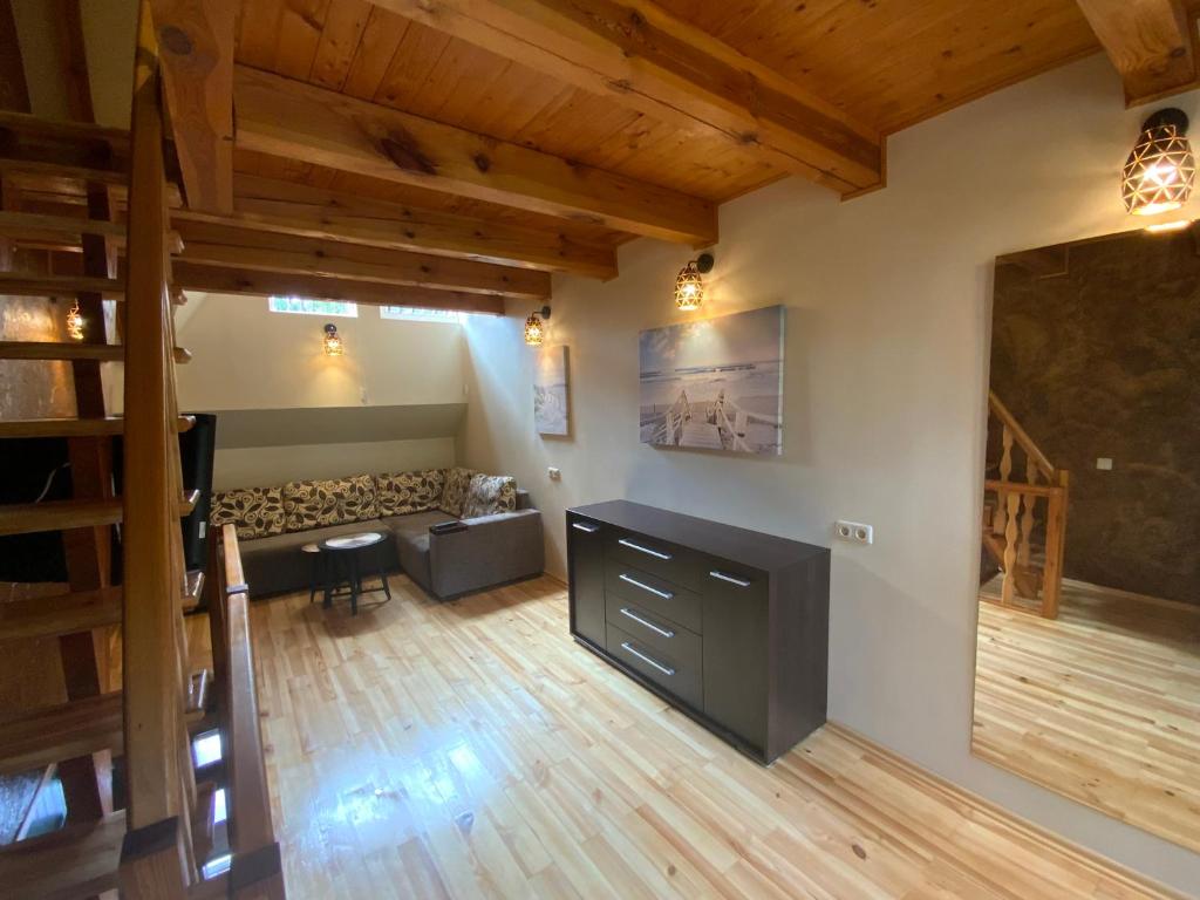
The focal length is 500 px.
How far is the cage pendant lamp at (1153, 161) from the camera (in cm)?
136.0
